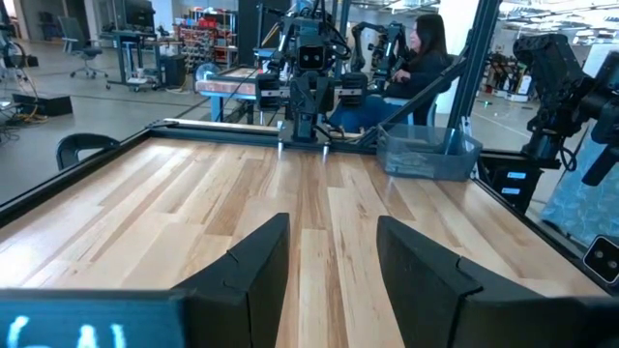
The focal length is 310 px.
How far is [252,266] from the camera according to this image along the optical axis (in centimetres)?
6.7

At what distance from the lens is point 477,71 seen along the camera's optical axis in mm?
698

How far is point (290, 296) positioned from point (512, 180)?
0.731m

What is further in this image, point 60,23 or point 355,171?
point 60,23

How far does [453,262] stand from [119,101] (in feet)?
15.607

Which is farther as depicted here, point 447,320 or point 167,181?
point 167,181

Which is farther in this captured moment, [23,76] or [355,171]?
[23,76]

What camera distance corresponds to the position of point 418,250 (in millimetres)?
79

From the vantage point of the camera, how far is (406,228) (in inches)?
3.70

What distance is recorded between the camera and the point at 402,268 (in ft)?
0.281

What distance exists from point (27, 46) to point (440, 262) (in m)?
5.783

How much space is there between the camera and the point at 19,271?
0.320 m

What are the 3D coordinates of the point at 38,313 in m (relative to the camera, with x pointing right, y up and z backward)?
(-0.030, -0.015, -0.034)

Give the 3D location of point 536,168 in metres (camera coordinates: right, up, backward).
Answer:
(0.573, 0.022, -0.792)

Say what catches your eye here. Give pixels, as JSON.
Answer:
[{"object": "person", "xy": [417, 53]}]

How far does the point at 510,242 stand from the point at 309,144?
46.0 centimetres

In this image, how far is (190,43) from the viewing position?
13.566 feet

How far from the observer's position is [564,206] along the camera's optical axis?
1979 millimetres
